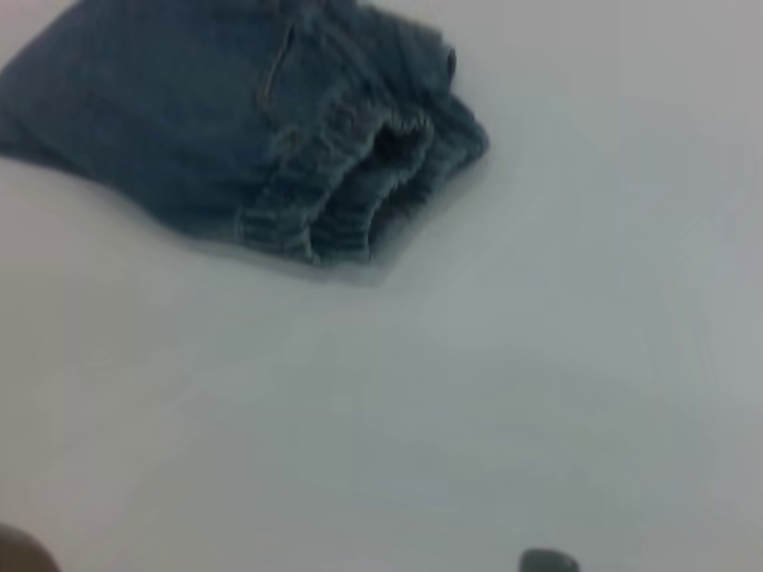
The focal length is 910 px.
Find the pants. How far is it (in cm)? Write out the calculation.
Pixel: (221, 120)
Edge pixels: (14, 57), (467, 164)
Apparent span = √((467 - 14)² + (164 - 57)²) = 465 px
Physical span ≈ 28.8 cm
Distance = focal length × physical span / apparent span = 910 × 28.8 / 465 = 56.4 cm
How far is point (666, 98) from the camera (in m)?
0.59
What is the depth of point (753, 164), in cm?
56.3
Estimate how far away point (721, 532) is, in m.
0.43
